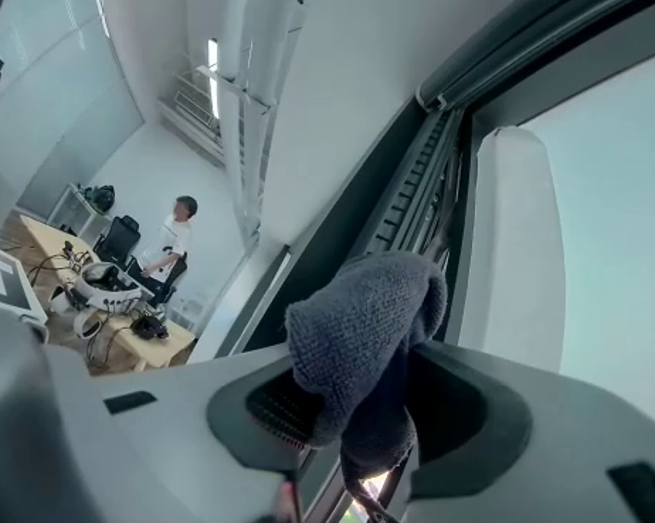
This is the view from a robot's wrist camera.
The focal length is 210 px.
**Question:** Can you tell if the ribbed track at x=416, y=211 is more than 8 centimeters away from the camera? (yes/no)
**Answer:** Yes

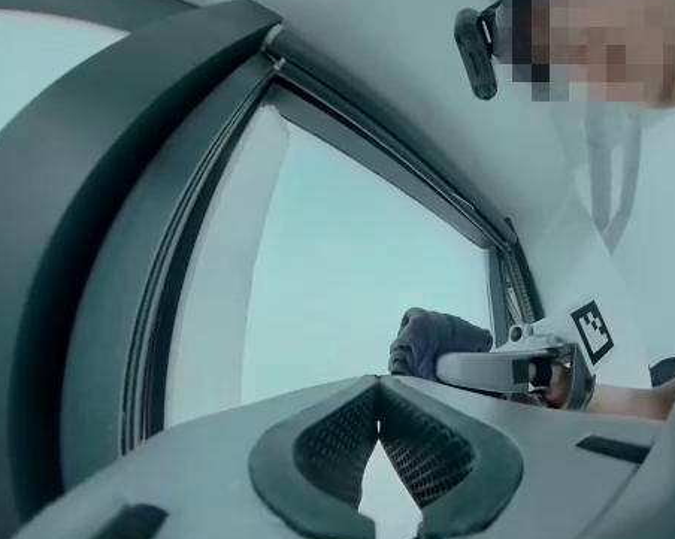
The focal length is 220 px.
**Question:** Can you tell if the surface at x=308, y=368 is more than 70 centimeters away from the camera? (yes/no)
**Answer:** No

